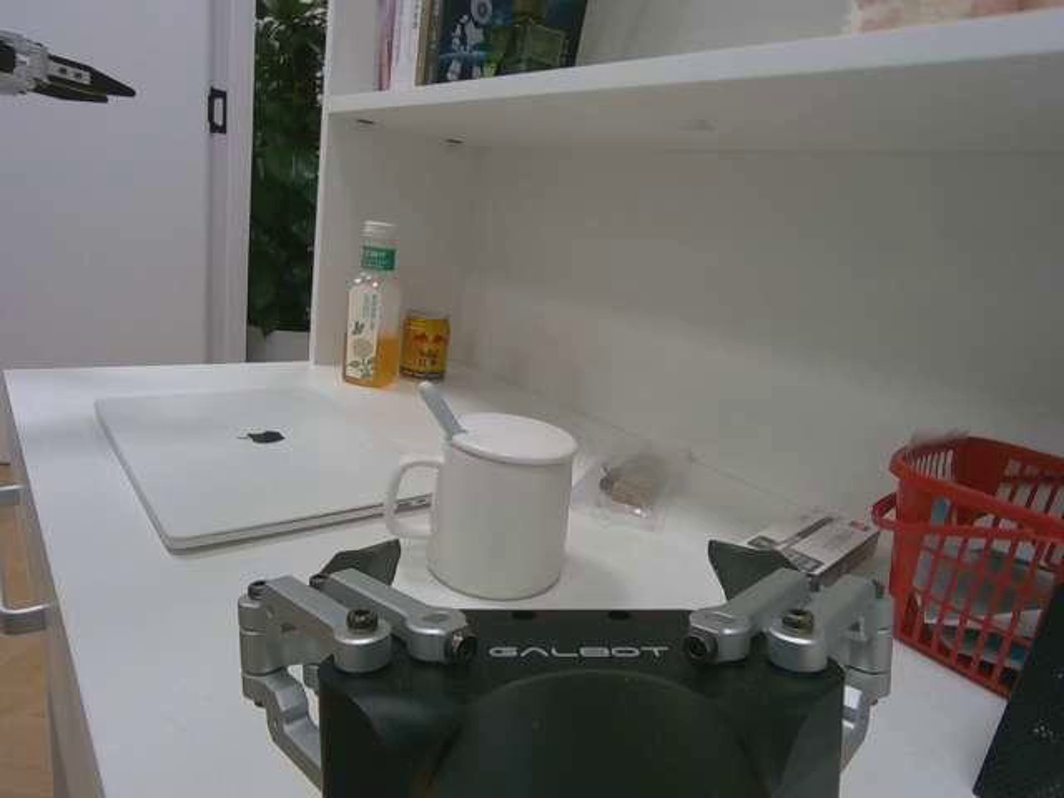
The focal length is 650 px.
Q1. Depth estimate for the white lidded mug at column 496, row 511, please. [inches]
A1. About 15.3 in.

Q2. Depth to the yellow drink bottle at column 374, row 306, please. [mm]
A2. That's 797 mm.

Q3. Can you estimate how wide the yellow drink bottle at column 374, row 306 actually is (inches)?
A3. Probably around 2.6 in.

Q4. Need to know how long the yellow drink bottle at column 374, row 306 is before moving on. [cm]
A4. Estimated 20.3 cm.

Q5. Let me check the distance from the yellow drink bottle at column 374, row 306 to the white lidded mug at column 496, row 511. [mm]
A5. Roughly 477 mm.

